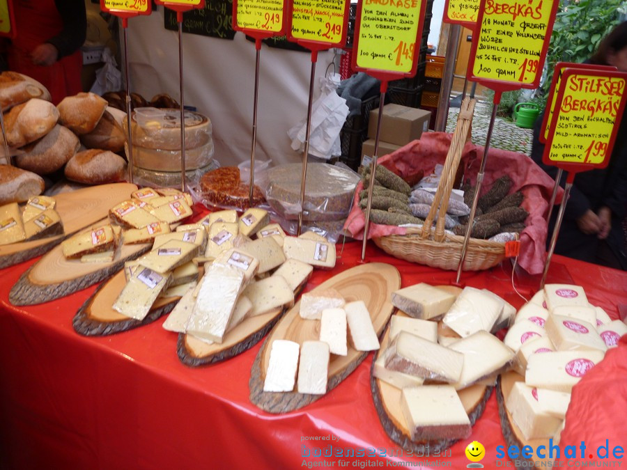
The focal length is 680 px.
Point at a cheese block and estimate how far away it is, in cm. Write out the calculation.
Pixel: (423, 358)
Opposite edges: (388, 348), (461, 370)
Size in the image = sqrt((461 - 388)^2 + (370 - 348)^2) = 76 px
True size: about 15.9 cm
Distance = focal length * true size / size in the image = 680 * 15.9 / 76 = 142.3 cm
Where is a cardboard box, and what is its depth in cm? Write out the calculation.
Pixel: (399, 124)
Opposite edges: (368, 126), (428, 121)
Size in the image = sqrt((428 - 368)^2 + (126 - 121)^2) = 60 px
True size: about 30.3 cm
Distance = focal length * true size / size in the image = 680 * 30.3 / 60 = 343.4 cm
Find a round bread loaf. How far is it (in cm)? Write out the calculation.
Pixel: (49, 151)
Opposite edges: (19, 167), (76, 136)
Size in the image = sqrt((76 - 19)^2 + (167 - 136)^2) = 65 px
True size: about 20.3 cm
Distance = focal length * true size / size in the image = 680 * 20.3 / 65 = 212.4 cm
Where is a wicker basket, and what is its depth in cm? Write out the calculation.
Pixel: (438, 239)
Opposite edges: (437, 267), (466, 98)
Size in the image = sqrt((466 - 437)^2 + (267 - 98)^2) = 171 px
True size: about 45.6 cm
Distance = focal length * true size / size in the image = 680 * 45.6 / 171 = 181.3 cm
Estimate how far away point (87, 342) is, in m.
1.549
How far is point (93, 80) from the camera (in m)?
3.758
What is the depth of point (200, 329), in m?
1.513
